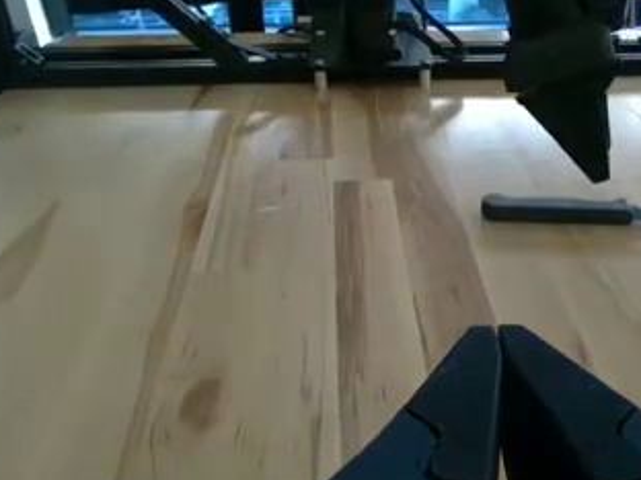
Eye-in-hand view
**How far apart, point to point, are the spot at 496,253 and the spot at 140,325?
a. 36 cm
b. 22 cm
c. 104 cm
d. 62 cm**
b

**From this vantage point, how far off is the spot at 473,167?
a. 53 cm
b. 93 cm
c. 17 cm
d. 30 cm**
a

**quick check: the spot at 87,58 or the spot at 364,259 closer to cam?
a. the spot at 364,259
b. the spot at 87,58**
a

